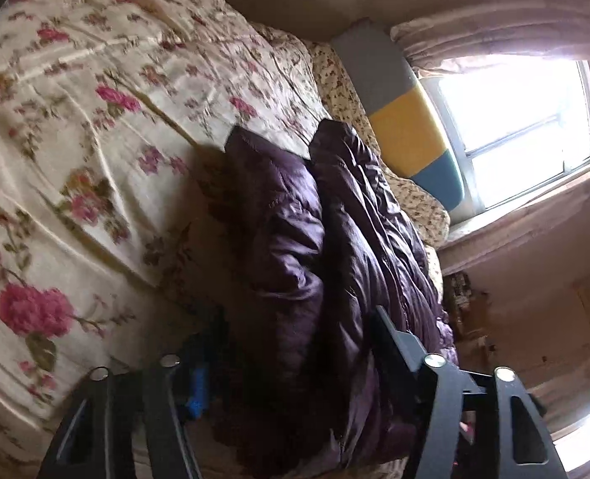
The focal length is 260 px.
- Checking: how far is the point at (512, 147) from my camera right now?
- about 122.5 centimetres
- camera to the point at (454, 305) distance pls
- about 164.8 centimetres
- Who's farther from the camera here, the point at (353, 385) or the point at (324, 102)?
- the point at (324, 102)
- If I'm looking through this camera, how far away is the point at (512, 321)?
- about 201.1 centimetres
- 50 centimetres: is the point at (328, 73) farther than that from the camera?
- yes
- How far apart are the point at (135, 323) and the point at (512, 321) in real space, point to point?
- about 326.8 centimetres
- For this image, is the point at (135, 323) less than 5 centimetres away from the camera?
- no
